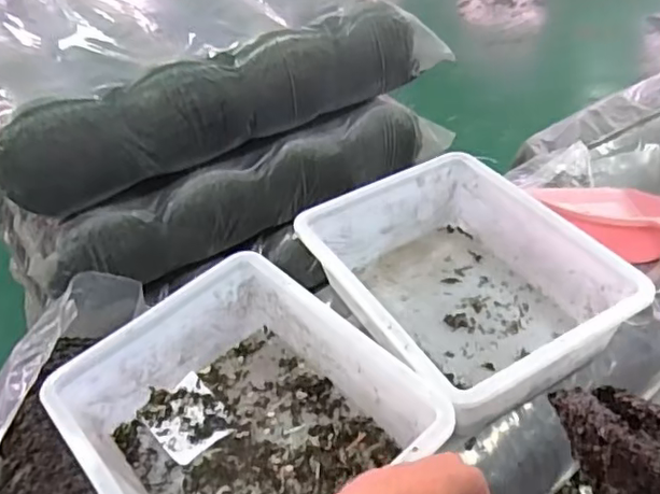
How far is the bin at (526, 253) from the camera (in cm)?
78.3
